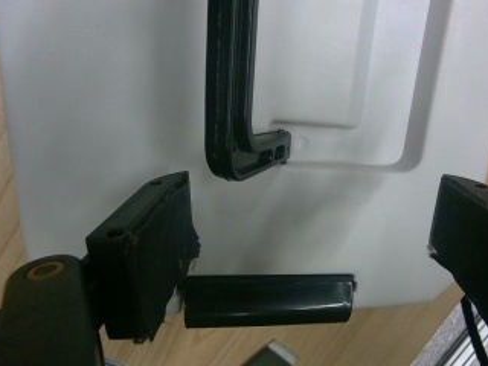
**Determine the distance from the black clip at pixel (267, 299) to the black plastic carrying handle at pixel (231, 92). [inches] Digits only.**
3.6

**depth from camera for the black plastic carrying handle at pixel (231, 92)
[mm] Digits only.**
72

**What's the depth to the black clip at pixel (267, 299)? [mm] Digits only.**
133

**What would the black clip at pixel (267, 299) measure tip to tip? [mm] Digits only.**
69

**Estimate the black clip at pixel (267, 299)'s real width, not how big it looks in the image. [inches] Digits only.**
0.8

